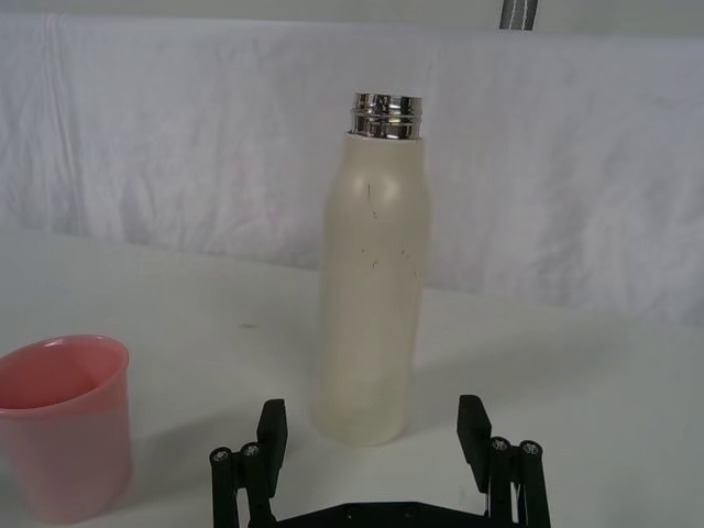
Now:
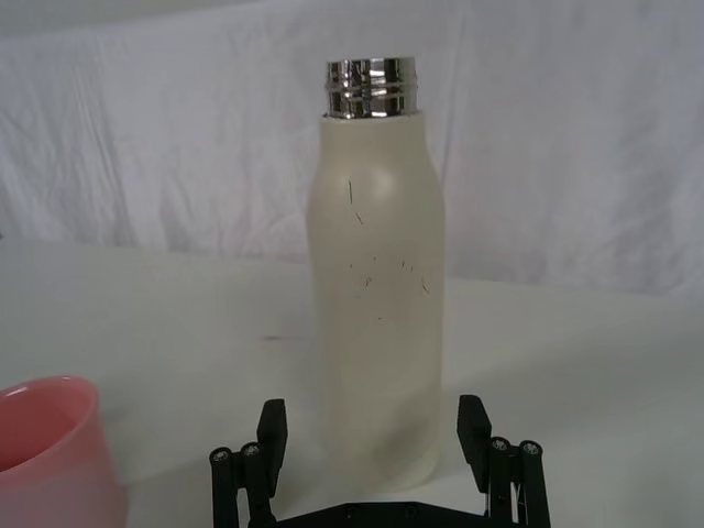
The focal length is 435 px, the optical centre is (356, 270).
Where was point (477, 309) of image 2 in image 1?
[427, 311]
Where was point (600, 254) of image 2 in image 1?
[526, 272]
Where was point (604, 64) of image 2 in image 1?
[537, 116]
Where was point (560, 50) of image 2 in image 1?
[504, 100]
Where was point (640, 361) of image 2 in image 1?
[557, 354]
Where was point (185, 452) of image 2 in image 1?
[177, 418]
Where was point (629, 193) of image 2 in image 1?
[552, 222]
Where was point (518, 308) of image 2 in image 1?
[461, 311]
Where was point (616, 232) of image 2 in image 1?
[540, 254]
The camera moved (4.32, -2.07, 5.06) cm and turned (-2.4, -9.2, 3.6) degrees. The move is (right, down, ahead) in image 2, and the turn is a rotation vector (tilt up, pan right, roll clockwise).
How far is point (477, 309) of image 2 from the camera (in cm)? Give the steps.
In image 1: (427, 311)
Lens distortion: small
Corrected for the turn = (427, 311) rotated by (2.4, 9.2, -3.6) degrees = (503, 287)
Disparity in x = 503 - 477 = 26 px
Pixels from centre = 503 - 356 = 147 px
Depth = (focal length × move right - pixels from centre × move ahead) / disparity = (435 × 4.32 - 147 × 5.06) / 26 = (1879.2 - 743.82) / 26 = 1135.38 / 26 = 43.7 cm
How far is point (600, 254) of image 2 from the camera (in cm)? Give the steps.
In image 1: (526, 272)
Lens distortion: small
Corrected for the turn = (526, 272) rotated by (2.4, 9.2, -3.6) degrees = (612, 239)
Disparity in y = 239 - 254 = -15 px
Pixels from centre = 239 - 270 = -31 px
Depth = (focal length × move down - pixels from centre × move ahead) / disparity = (435 × (-2.07) - (-31) × 5.06) / (-15) = (-900.45 - (-156.86)) / (-15) = -743.59 / (-15) = 49.6 cm
